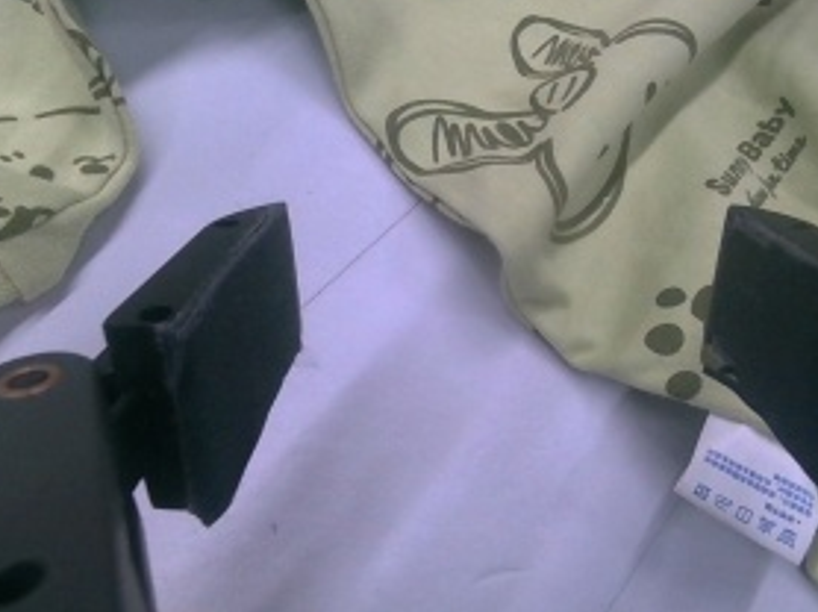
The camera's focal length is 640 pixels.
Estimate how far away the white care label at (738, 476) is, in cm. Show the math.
Physical span ≈ 3.0 cm
Edges: (696, 450), (816, 525)
Apparent span = sqrt((816 - 696)^2 + (525 - 450)^2) = 142 px
Distance from the camera = focal length * physical span / apparent span = 640 * 3.0 / 142 = 13.5 cm
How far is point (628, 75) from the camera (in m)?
0.156
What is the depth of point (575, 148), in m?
0.145
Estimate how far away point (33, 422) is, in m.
0.066
